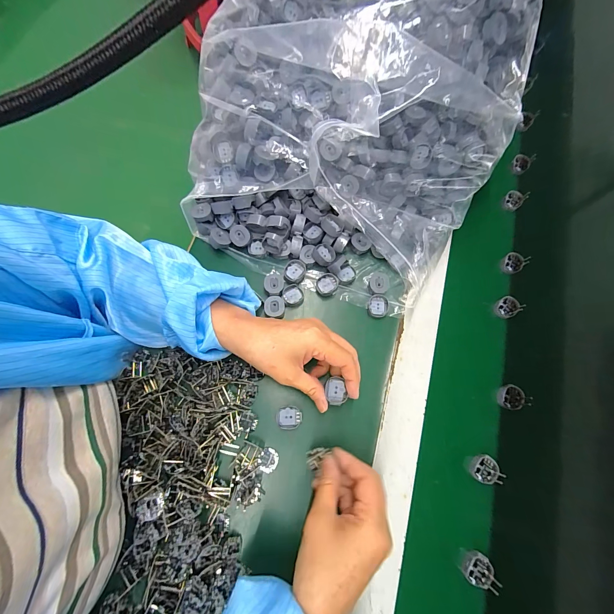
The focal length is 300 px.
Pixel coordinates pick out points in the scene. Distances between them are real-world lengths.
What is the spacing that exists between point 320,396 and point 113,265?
0.267m

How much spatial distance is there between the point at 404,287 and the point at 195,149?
32.8cm

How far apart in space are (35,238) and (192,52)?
178.3 centimetres

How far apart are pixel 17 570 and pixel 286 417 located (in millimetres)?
223

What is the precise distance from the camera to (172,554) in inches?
11.08

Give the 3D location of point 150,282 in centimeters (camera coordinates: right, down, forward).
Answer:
(-17.3, -2.7, 33.5)

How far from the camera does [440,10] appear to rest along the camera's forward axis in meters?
0.327

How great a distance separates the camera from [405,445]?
1.136 ft

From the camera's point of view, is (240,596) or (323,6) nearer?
(240,596)

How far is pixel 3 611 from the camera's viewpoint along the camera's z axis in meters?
0.174

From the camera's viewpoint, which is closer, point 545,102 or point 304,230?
point 304,230

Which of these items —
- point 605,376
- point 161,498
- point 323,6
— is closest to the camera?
point 161,498

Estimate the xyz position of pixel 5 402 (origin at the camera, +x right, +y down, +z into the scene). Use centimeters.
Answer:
(-21.5, 6.8, 21.6)

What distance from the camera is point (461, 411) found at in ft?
1.245

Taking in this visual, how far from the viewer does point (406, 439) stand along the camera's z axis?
349 mm

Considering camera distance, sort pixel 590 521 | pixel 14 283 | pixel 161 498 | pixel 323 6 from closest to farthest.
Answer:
pixel 14 283 < pixel 161 498 < pixel 323 6 < pixel 590 521

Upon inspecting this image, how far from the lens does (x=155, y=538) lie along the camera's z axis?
0.941 feet

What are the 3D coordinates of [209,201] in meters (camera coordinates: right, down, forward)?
(-0.129, -0.140, 0.399)

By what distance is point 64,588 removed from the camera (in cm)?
21.6

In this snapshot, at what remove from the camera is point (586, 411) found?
20.41 inches

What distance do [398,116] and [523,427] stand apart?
2.002ft

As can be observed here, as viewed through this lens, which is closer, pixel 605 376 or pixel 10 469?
pixel 10 469

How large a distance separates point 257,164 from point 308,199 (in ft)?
0.249
